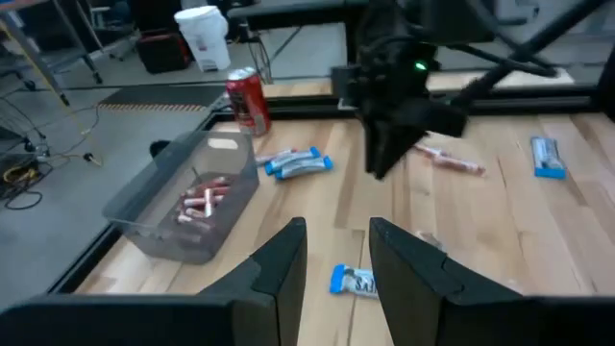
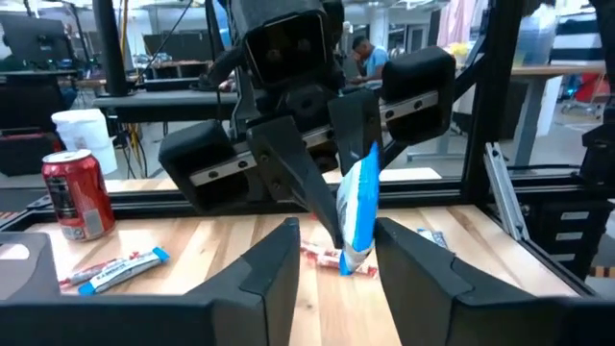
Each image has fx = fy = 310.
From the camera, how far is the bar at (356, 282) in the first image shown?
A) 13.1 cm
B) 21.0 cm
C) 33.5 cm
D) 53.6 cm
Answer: C)
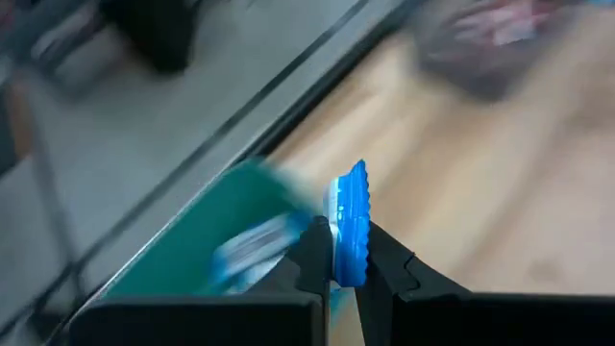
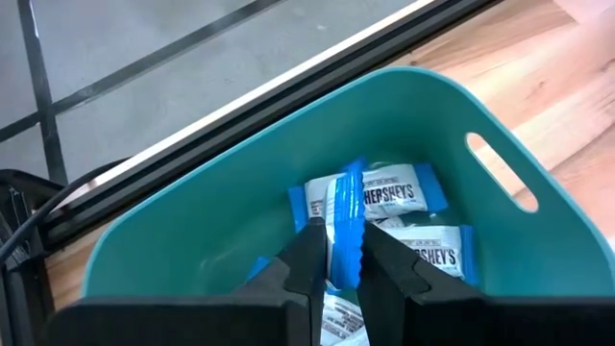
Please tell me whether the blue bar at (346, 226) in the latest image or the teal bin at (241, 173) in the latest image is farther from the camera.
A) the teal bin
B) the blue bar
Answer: A)
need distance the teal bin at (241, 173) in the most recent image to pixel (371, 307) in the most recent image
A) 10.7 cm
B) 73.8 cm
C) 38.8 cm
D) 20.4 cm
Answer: A)
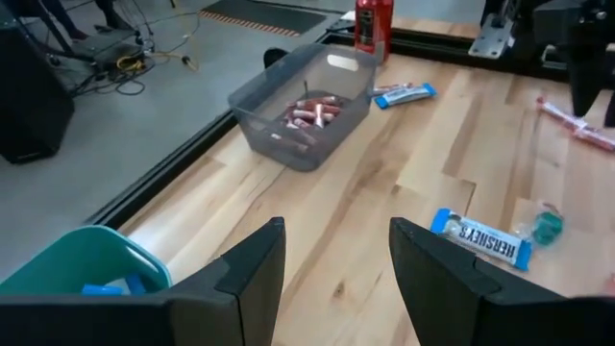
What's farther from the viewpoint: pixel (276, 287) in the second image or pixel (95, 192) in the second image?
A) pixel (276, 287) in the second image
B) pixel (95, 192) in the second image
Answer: B)
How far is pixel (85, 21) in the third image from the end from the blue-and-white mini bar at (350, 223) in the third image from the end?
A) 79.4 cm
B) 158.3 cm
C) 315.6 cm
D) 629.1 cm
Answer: C)
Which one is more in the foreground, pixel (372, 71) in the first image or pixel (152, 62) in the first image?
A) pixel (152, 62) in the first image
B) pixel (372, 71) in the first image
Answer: B)
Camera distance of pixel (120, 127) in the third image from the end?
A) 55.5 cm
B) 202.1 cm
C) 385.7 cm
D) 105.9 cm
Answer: B)
